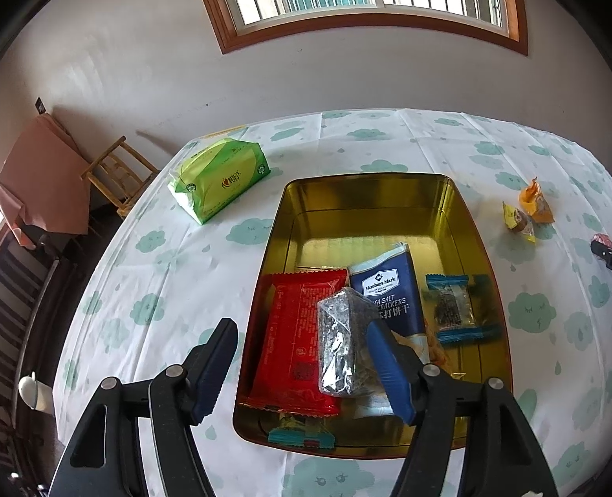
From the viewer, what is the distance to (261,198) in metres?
0.32

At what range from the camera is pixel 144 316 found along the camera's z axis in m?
0.23

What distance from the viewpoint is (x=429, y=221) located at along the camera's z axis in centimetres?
23.9

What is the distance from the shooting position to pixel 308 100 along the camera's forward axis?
1.02 metres

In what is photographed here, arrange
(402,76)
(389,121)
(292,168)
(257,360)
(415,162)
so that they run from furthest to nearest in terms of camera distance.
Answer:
(402,76)
(389,121)
(292,168)
(415,162)
(257,360)

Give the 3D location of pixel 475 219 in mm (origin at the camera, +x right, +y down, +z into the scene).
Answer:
(196, -36, 230)

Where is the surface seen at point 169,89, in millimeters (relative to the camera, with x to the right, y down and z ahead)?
(-750, -901, 974)

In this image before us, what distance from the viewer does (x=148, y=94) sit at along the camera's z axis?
97.8cm

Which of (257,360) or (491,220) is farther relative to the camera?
(491,220)

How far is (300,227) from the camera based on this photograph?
0.866 ft

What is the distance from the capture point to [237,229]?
28.9 cm

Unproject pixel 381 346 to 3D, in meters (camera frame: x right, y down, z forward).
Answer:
(0.032, 0.041, 0.092)

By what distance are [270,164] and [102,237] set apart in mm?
2067

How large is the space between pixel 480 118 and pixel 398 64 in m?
0.66

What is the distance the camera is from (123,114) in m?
1.06

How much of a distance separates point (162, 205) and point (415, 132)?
0.48 metres

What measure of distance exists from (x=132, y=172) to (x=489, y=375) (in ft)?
6.12

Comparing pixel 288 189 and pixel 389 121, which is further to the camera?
pixel 389 121

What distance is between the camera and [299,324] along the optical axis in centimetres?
16.2

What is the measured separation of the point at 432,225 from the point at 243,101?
1.18 metres

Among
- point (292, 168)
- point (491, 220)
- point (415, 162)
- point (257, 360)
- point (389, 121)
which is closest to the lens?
point (257, 360)

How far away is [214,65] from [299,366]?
132.0 centimetres

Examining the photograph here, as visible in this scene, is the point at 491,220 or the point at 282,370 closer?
the point at 282,370
